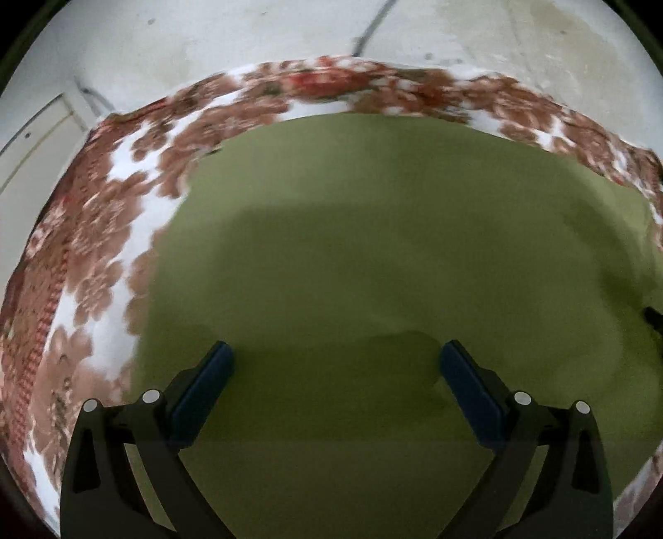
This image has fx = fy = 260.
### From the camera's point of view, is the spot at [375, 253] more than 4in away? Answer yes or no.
Yes

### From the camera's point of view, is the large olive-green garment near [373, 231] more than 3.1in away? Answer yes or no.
Yes

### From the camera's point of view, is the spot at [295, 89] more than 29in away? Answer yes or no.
No

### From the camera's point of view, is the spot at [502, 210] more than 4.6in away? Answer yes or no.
Yes

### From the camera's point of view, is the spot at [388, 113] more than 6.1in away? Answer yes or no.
Yes

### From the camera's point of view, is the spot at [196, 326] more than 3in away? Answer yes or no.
Yes

